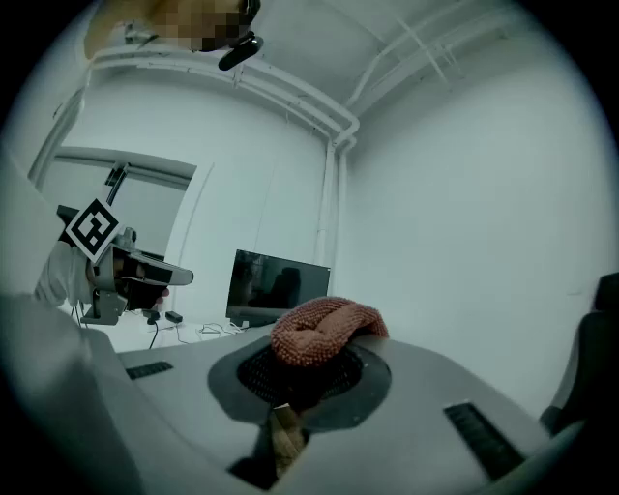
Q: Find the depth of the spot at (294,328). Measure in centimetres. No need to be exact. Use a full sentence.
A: The depth of the spot at (294,328) is 8 centimetres.
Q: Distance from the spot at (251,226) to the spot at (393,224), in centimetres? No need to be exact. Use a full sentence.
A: The real-world distance between the spot at (393,224) and the spot at (251,226) is approximately 115 centimetres.
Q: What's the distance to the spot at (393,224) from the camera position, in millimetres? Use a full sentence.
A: The spot at (393,224) lies at roughly 1142 millimetres from the camera.
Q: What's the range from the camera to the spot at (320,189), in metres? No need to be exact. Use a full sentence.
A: The spot at (320,189) lies at roughly 1.42 metres from the camera.
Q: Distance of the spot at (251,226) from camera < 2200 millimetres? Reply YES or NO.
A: YES
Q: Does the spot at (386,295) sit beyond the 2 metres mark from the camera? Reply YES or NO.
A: NO
